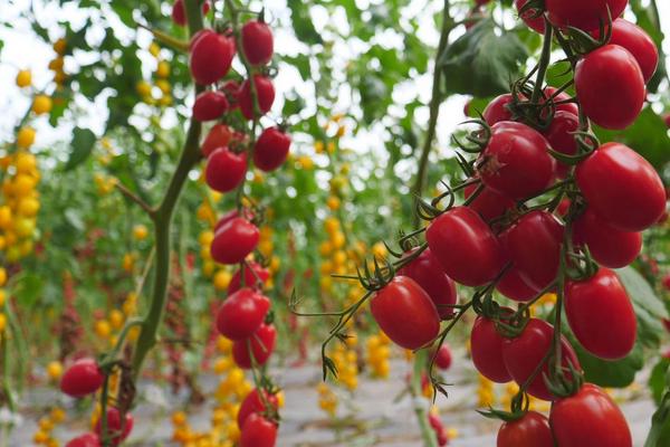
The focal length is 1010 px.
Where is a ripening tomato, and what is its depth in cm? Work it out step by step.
Location: (622, 188)
Endpoints: (590, 157), (657, 220)
Apparent size = √((657 - 590)² + (220 - 157)²) = 92 px
True size ≈ 4.0 cm
Depth = focal length · true size / apparent size = 1010 · 4.0 / 92 = 43.9 cm
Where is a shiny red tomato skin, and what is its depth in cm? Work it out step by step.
Location: (602, 315)
Endpoints: (586, 279), (620, 358)
Apparent size = √((620 - 586)² + (358 - 279)²) = 86 px
True size ≈ 3.8 cm
Depth = focal length · true size / apparent size = 1010 · 3.8 / 86 = 44.6 cm
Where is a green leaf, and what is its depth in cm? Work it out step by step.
Location: (482, 62)
Endpoints: (444, 76), (523, 45)
Apparent size = √((523 - 444)² + (76 - 45)²) = 85 px
True size ≈ 6.3 cm
Depth = focal length · true size / apparent size = 1010 · 6.3 / 85 = 74.9 cm
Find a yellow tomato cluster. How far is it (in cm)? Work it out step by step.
Location: (379, 354)
Endpoints: (380, 331), (380, 378)
Apparent size = 378 - 331 = 47 px
True size ≈ 8.7 cm
Depth = focal length · true size / apparent size = 1010 · 8.7 / 47 = 187.0 cm
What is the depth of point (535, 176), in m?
0.456
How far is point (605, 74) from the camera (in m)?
0.444
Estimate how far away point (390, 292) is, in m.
0.485
